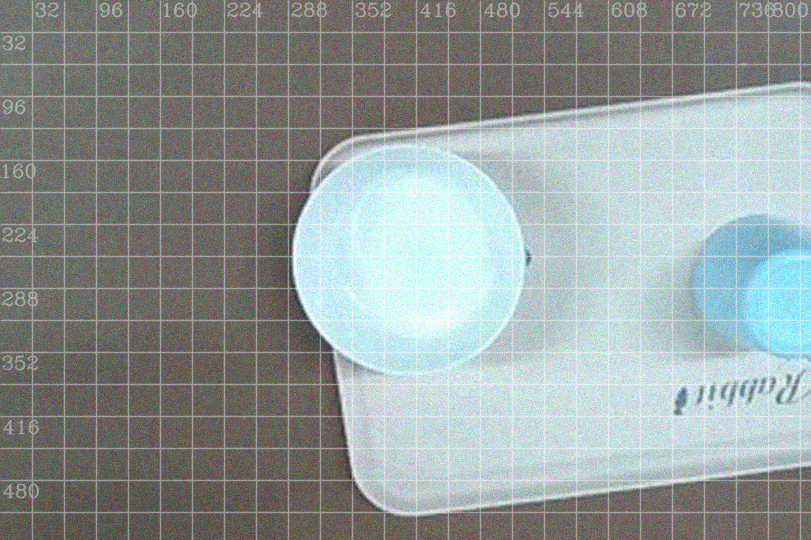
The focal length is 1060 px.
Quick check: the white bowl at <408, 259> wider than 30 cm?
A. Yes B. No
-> B.
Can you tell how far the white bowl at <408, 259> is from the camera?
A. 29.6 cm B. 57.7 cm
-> B.
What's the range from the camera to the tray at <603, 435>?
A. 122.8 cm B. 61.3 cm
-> B.
